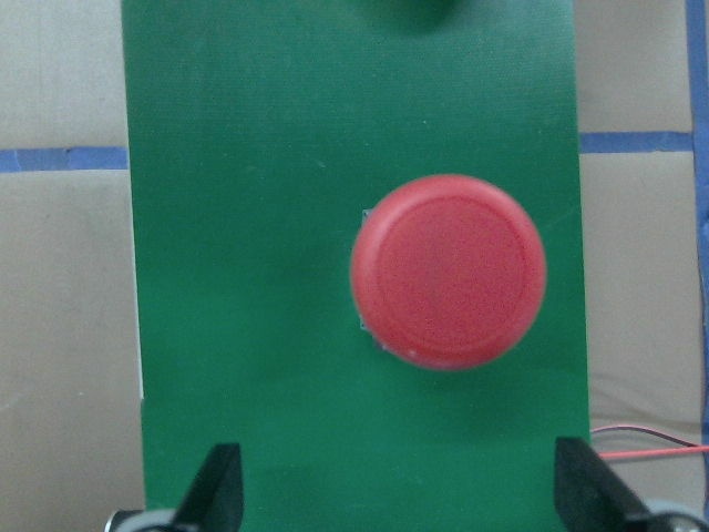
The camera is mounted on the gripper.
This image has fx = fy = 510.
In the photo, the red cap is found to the right of the gripper.
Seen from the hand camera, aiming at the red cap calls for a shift up.
